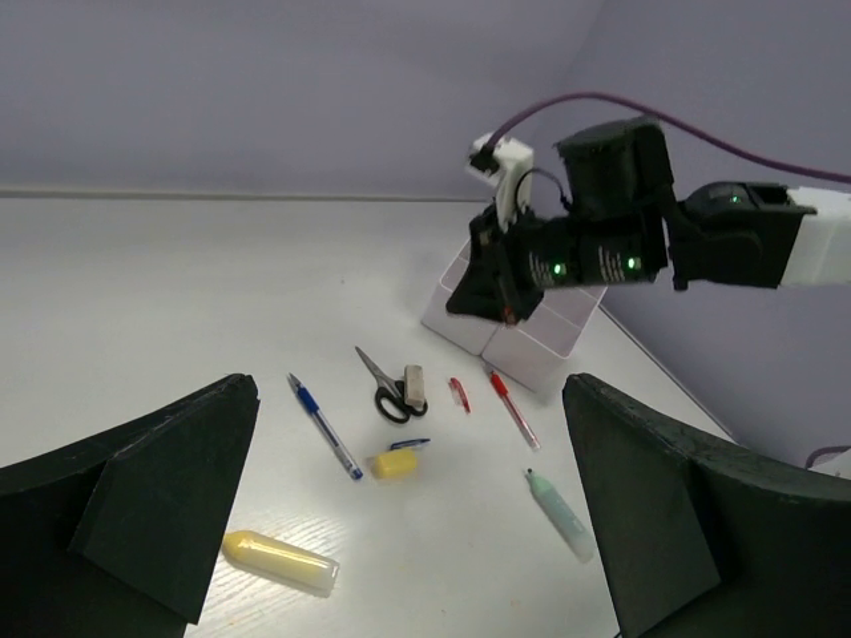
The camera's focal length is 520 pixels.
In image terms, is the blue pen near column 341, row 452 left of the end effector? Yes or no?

yes

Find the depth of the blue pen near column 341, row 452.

approx. 499 mm

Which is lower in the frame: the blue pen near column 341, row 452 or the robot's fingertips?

the blue pen near column 341, row 452

